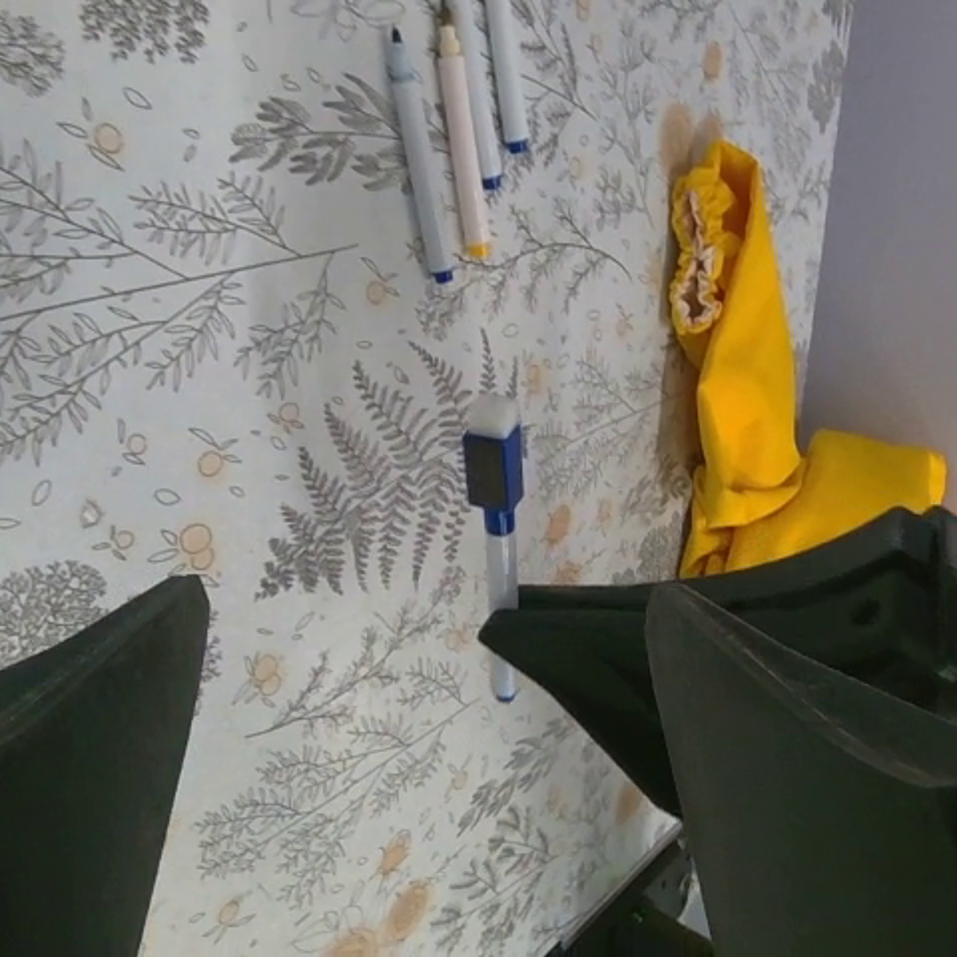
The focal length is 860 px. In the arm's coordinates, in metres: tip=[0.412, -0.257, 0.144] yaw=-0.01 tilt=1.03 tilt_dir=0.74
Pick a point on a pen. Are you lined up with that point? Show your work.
Pen: at (405, 84)
Where the gripper would land if it went straight down: (53, 477)
Gap right in the image ≈ 0.131 m
Gap up in the image ≈ 0.117 m
Image right, in the arm's axes = (cos(yaw), sin(yaw)) = (cos(-0.01), sin(-0.01)) = (1.000, -0.010)
Image up, in the arm's axes = (-sin(yaw), cos(yaw)) = (0.010, 1.000)
Move = gap right × image right + gap up × image up = 0.131 × (1.000, -0.010) + 0.117 × (0.010, 1.000) = (0.132, 0.116) m
Target = tip + move = (0.412, -0.257) + (0.132, 0.116) = (0.544, -0.141) m
Length of the move = √(0.132² + 0.116²) = 0.176 m
Lined up (within 0.02 m)? 0.176 ≥ 0.02, so no
